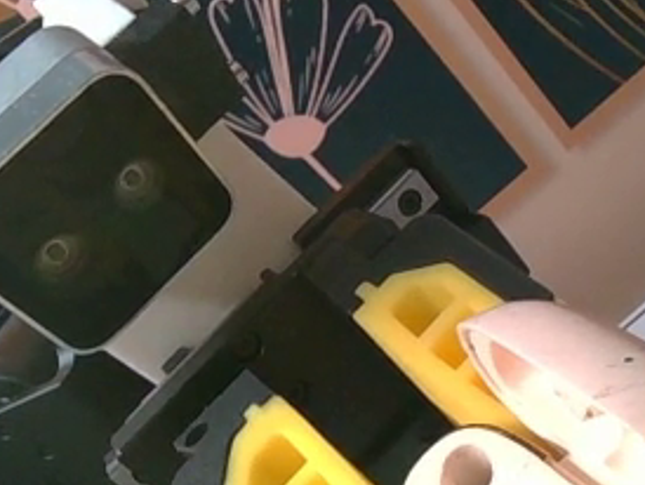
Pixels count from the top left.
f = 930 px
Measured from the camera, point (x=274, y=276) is 0.201 m away.
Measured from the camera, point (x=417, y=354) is 0.161 m away.
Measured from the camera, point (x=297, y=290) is 0.192 m away.
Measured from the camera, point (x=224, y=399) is 0.188 m away.
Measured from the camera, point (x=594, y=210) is 0.711 m away.
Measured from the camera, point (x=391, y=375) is 0.195 m away.
